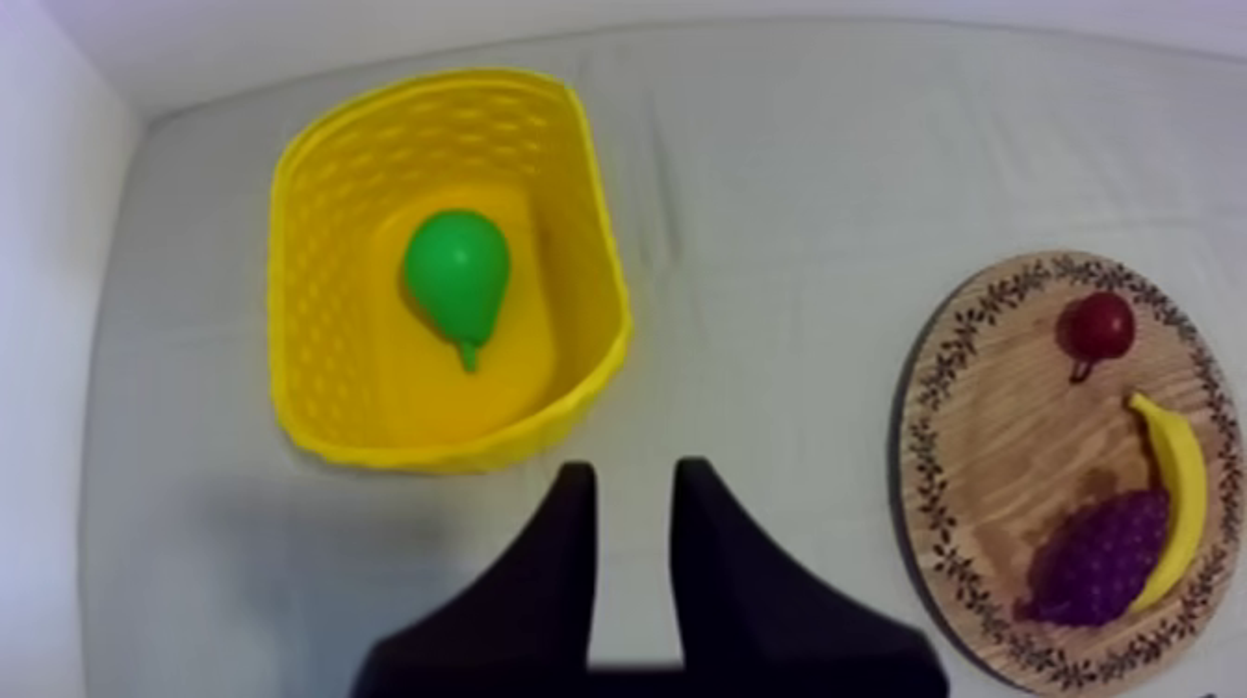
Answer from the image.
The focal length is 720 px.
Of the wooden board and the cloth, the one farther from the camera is the cloth.
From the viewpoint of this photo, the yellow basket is 16.5 in away.
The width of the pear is 2.6 in.
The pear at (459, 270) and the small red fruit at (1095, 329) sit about 17.1 in from each other.
